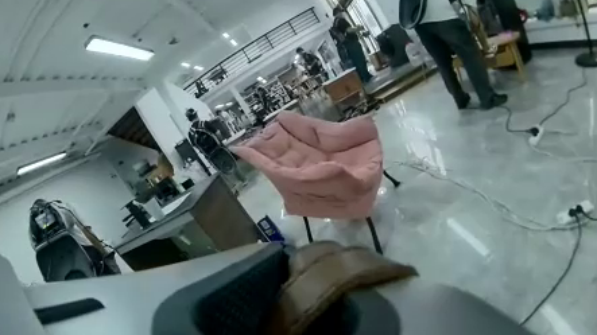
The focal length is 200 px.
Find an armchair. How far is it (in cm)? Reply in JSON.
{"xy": [326, 163], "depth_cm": 88.3}
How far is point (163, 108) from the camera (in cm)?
403.9
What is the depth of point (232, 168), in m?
3.701
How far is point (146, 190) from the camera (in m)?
4.161
